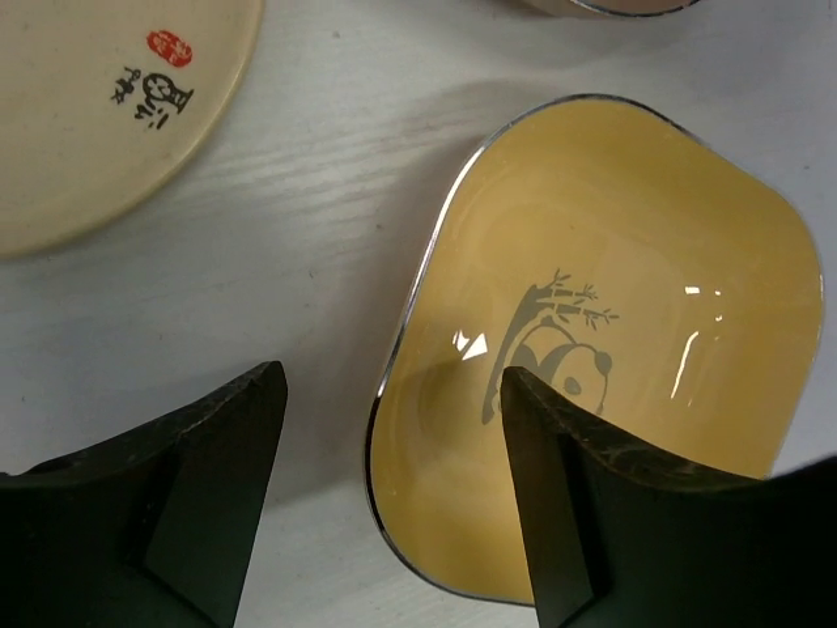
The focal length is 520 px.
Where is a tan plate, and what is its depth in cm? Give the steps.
Pixel: (611, 261)
Opposite edges: (411, 298), (783, 435)
Apparent span = sqrt((783 - 411)^2 + (435 - 298)^2) = 396 px
Actual span ≈ 13.5 cm
Depth = focal length * actual span / apparent span = 520 * 13.5 / 396 = 17.7 cm
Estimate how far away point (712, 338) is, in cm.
18.9
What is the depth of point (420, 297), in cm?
16.0
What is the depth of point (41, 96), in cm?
12.1
